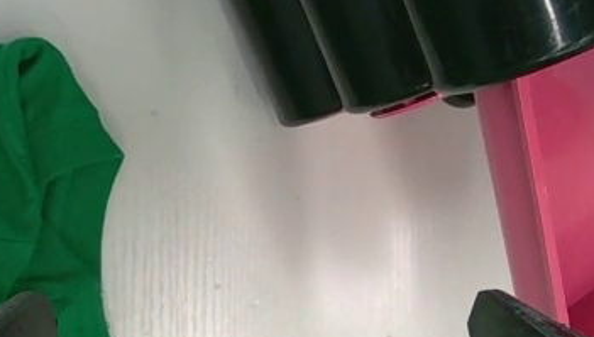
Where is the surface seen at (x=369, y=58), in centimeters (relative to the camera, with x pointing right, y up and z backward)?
(2.5, 3.9, -26.3)

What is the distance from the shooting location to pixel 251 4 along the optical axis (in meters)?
0.319

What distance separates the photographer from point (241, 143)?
35.2 centimetres

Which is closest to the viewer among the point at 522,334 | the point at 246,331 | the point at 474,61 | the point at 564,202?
the point at 522,334

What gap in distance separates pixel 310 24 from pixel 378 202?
0.435ft

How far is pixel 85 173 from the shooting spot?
31.4 cm

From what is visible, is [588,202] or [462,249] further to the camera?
[462,249]

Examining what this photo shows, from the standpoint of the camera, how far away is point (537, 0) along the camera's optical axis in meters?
0.203

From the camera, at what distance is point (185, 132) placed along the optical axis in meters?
0.341

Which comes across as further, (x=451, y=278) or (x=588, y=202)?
(x=451, y=278)

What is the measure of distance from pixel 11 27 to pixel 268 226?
0.147 metres

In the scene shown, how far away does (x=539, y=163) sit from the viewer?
0.757 ft

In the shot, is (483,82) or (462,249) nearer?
(483,82)

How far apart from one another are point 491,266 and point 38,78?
264mm

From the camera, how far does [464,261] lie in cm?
40.9

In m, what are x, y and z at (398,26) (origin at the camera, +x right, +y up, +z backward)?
(0.034, 0.047, -0.251)

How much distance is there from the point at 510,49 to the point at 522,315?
0.346ft

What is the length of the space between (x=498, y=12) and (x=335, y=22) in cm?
7.4

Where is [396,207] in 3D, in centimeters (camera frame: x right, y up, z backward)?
(5.2, -2.1, -39.0)

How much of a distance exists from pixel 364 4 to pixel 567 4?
2.92 inches

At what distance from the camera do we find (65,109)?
30.6 cm

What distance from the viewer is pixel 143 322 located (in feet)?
1.076

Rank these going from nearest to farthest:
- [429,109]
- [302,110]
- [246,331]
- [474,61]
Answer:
[474,61]
[302,110]
[246,331]
[429,109]
